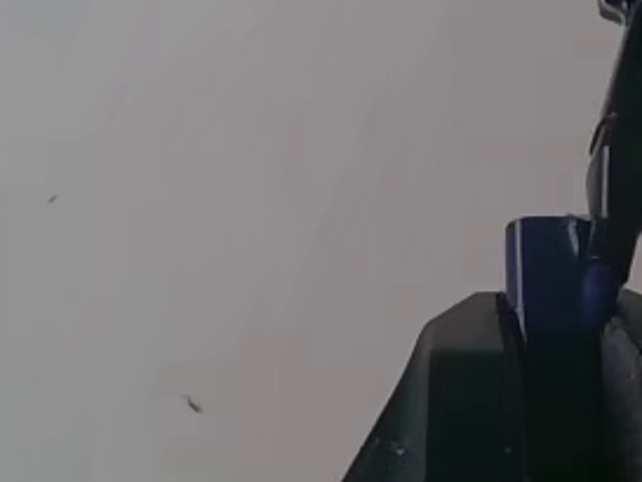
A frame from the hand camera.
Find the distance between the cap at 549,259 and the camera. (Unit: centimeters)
9.4

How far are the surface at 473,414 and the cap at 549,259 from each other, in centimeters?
2.8

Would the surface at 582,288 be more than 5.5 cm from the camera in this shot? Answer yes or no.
Yes.

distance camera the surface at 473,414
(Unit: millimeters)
72

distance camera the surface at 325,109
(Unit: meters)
0.186

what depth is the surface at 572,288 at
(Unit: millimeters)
92

